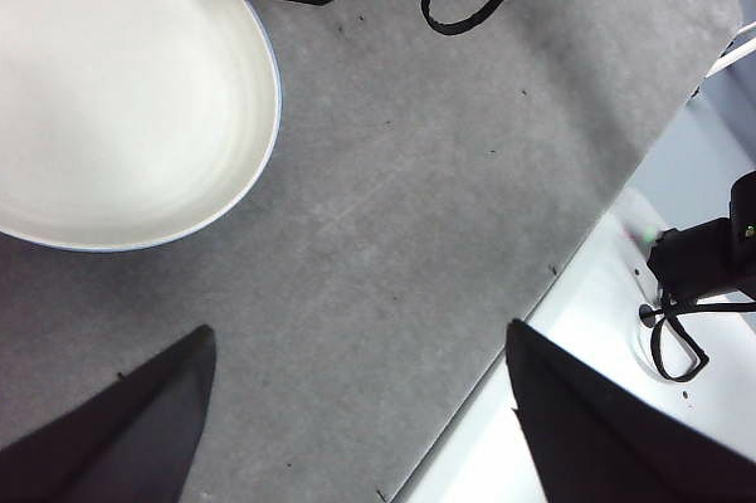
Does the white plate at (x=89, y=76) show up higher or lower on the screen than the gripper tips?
higher
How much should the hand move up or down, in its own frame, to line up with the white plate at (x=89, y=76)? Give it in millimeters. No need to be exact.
28 up
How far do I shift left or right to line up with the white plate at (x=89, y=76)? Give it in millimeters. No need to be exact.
142 to the left
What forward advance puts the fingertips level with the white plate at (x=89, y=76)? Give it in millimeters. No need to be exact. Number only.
196
